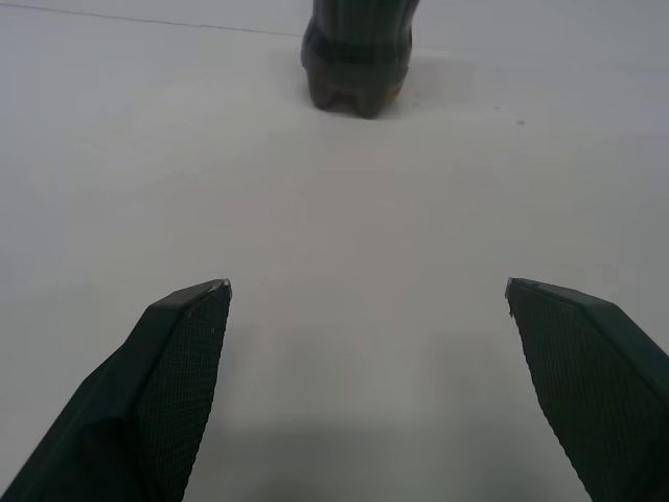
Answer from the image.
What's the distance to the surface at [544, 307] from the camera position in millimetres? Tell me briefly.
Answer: About 86 millimeters from the camera.
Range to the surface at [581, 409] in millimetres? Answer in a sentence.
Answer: I'd estimate 72 millimeters.
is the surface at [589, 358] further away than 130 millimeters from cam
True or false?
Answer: False
